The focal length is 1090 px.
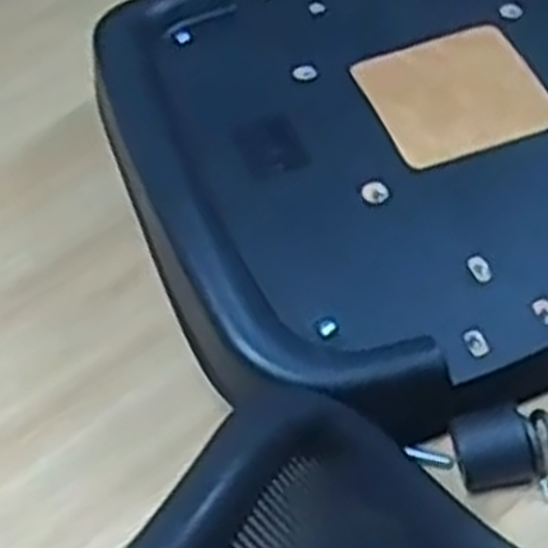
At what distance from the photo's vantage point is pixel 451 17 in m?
0.91

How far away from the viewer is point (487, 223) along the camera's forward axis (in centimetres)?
75.2

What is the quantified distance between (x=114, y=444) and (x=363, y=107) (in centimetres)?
31.0

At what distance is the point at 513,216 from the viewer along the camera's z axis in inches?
29.66

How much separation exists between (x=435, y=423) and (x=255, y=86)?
0.31 metres

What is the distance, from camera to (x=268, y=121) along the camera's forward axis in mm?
830

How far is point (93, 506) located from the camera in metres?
0.72

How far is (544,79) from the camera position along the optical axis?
834mm

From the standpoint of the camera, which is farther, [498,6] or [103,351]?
[498,6]

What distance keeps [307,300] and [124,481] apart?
0.17m

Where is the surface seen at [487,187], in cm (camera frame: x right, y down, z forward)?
(15.1, -6.2, 77.0)

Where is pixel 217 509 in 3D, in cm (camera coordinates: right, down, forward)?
(-2.8, 11.7, 53.9)

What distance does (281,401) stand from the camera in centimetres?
64.7

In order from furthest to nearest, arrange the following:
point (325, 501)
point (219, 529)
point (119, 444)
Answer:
point (119, 444) → point (325, 501) → point (219, 529)

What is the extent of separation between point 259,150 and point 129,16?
0.17 metres

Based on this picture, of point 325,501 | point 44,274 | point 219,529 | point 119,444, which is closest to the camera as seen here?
point 219,529

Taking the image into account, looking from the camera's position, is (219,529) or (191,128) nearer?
(219,529)

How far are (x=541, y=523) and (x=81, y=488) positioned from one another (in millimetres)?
307

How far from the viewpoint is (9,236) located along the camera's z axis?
2.849 feet

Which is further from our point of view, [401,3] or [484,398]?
[401,3]

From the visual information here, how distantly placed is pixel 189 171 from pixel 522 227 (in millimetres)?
235

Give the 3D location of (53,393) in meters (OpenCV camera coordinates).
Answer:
(-0.156, 0.085, 0.787)

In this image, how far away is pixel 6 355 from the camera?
808 mm
